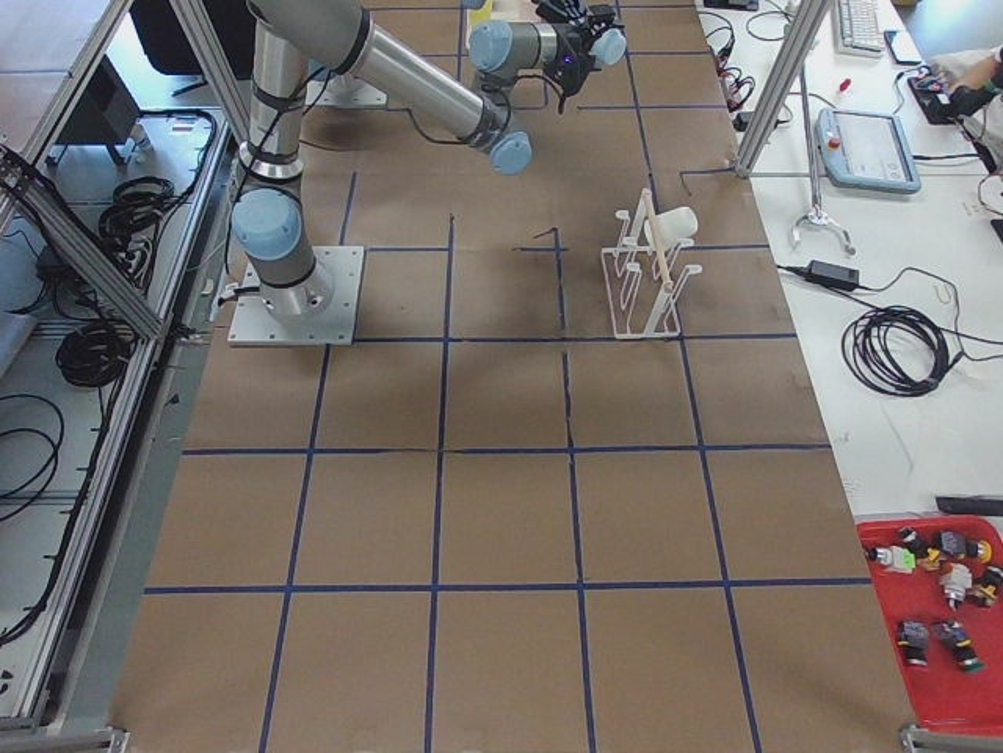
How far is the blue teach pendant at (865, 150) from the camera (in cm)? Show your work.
Opposite edges: (816, 144), (914, 155)
Actual span ≈ 24.6 cm
Apparent span = sqrt((914 - 816)^2 + (155 - 144)^2) = 99 px
Focal length ≈ 580 px
Distance = focal length * actual span / apparent span = 580 * 24.6 / 99 = 144.1 cm
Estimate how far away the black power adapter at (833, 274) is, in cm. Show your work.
Opposite edges: (807, 268), (859, 281)
Actual span ≈ 11.8 cm
Apparent span = sqrt((859 - 807)^2 + (281 - 268)^2) = 54 px
Distance = focal length * actual span / apparent span = 580 * 11.8 / 54 = 126.7 cm
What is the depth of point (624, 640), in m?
0.902
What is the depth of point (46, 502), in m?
1.695
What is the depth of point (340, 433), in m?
1.082
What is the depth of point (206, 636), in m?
0.911
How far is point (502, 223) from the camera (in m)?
1.340
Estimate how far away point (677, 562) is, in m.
0.959
